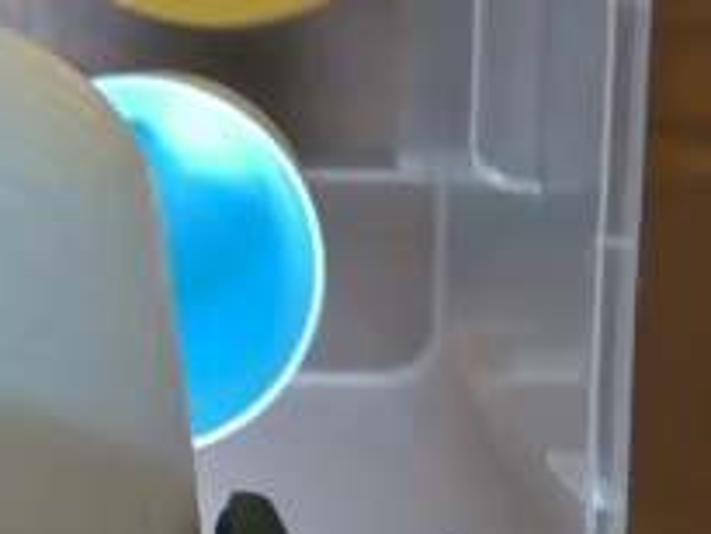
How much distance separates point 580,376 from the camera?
256 millimetres

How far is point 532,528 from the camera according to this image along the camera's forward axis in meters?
0.275

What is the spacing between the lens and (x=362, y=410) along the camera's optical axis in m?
0.385

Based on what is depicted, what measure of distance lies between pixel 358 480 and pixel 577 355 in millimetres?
149

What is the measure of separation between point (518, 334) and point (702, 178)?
0.077 m

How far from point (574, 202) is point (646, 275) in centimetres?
13.7

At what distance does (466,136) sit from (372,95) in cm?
3.3

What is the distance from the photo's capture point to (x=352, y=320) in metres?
0.377

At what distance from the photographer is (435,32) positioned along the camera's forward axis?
14.30 inches

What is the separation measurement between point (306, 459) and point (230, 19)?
161 millimetres

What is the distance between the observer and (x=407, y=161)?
0.370m

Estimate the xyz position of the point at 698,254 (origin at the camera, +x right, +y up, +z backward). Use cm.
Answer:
(10.9, 0.5, -38.6)

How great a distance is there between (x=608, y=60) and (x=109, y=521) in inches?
7.31

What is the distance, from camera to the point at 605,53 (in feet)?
0.794

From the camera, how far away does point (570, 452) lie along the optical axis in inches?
10.28

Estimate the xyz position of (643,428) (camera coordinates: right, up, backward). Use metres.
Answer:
(0.093, -0.052, -0.395)

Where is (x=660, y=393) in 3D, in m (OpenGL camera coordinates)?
(0.098, -0.041, -0.394)

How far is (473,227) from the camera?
0.377 m
